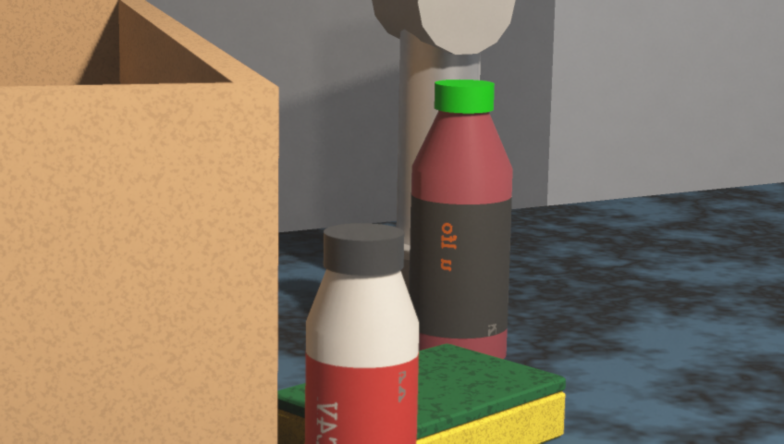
For this image, determine the depth of the bottle located at [361, 342].
[A] 59.8cm
[B] 18.4cm
[C] 107.7cm
[D] 33.2cm
Answer: A
Pixel [534, 131] — depth?
[A] 218.3cm
[B] 151.3cm
Answer: A
Distance of pixel [392, 31] from camera < 200cm?
[A] No
[B] Yes
Answer: B
Please tell me the depth of pixel [396, 86] as seen from the camera.
[A] 180.2cm
[B] 364.9cm
Answer: B
How much farther from the viewer is pixel [15, 12] than pixel [215, 307]?
[A] 131.7cm
[B] 66.5cm
[C] 261.0cm
[D] 33.5cm
Answer: D
